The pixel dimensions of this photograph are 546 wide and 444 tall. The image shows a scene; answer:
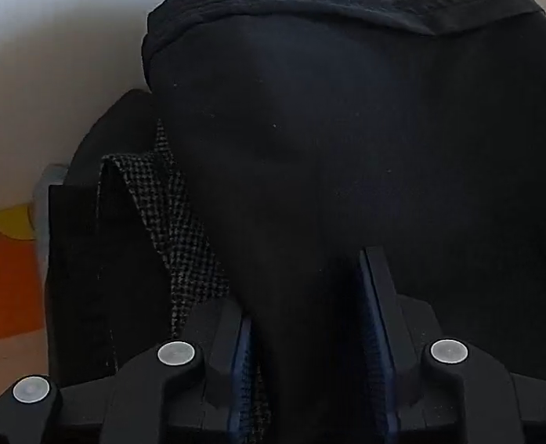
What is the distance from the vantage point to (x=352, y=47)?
0.159 meters

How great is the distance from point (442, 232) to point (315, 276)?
5.5cm

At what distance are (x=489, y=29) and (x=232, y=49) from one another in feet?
0.349

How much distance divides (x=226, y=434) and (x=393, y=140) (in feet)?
0.372

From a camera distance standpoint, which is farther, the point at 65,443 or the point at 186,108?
the point at 186,108

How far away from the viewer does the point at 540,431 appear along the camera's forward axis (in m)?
0.066

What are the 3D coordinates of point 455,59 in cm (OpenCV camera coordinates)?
(7.1, -6.2, 17.0)

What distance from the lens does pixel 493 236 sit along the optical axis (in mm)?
161

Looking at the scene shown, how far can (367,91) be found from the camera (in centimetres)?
15.6

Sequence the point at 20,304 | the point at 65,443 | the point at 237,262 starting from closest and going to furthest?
the point at 65,443 < the point at 237,262 < the point at 20,304

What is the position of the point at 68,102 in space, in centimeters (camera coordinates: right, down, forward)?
(-9.5, -5.2, 20.4)

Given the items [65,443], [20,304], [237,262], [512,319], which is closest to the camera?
[65,443]

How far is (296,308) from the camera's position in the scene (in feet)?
0.391

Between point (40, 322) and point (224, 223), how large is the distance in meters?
0.135

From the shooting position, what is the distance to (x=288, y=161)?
13.6cm

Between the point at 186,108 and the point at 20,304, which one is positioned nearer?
the point at 186,108

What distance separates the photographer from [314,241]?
13.1 cm

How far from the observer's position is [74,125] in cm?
21.6

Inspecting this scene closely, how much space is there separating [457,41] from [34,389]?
18.1 centimetres

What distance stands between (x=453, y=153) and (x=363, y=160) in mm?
39

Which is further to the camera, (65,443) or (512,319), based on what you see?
(512,319)

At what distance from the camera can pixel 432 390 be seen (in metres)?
0.079

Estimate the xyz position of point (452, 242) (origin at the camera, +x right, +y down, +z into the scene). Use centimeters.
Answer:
(6.0, 0.8, 15.6)
